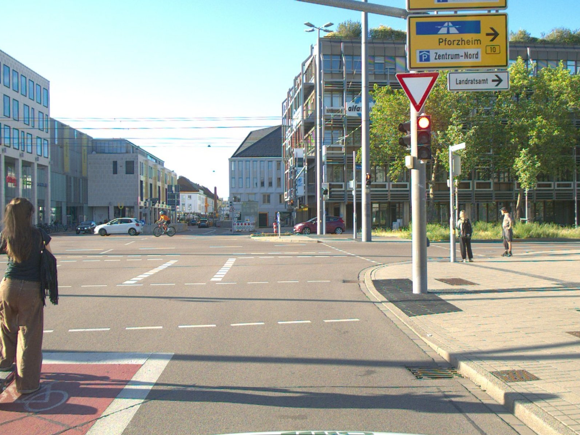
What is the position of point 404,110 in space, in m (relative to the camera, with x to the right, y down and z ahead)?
(12.04, -10.72, 61.41)

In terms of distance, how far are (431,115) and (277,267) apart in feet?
144

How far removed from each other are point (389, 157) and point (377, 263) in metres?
49.7

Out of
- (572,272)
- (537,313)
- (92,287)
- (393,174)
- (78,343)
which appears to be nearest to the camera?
(78,343)

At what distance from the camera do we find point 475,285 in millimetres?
12198

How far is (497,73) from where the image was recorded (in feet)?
36.0

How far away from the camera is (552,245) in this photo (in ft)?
84.8

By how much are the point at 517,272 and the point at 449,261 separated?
13.5ft

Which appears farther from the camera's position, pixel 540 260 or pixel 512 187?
pixel 512 187

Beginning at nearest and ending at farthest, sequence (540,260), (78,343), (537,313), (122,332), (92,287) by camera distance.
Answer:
(78,343) < (122,332) < (537,313) < (92,287) < (540,260)

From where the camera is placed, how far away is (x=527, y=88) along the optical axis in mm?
56823

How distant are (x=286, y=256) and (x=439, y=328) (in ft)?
43.7

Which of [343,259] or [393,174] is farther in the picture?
[393,174]

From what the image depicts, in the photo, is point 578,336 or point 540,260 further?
point 540,260

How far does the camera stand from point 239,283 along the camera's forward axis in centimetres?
1279

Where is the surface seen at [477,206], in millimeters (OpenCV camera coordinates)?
(23199, -1361, 72022)

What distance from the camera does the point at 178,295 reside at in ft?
36.1

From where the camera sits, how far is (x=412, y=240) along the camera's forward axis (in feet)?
97.3

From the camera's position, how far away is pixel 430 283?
12.5 meters

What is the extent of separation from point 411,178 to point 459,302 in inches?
2286

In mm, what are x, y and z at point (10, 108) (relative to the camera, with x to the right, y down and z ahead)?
(-34831, -12873, 73196)

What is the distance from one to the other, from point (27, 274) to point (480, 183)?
6848 centimetres

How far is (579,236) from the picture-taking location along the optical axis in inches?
1195
